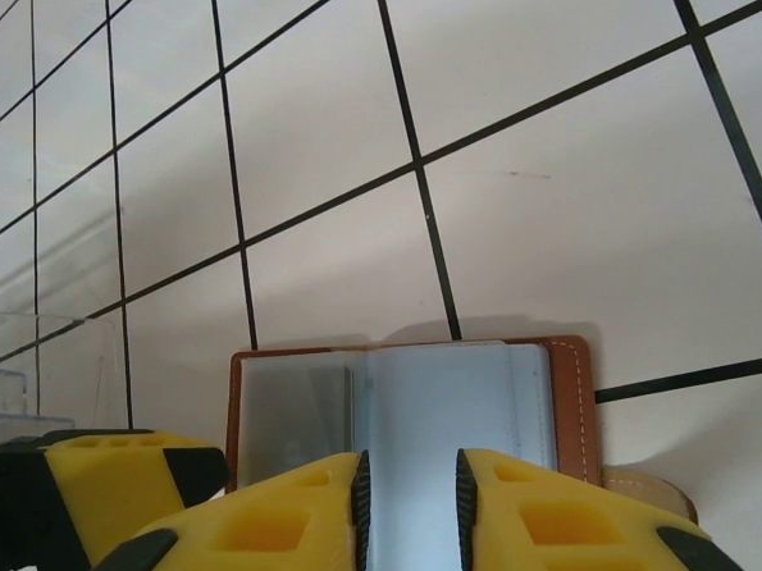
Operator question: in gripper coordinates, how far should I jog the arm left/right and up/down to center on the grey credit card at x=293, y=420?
Left: 4.6 centimetres / down: 6.4 centimetres.
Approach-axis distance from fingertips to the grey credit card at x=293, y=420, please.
8.9 centimetres.
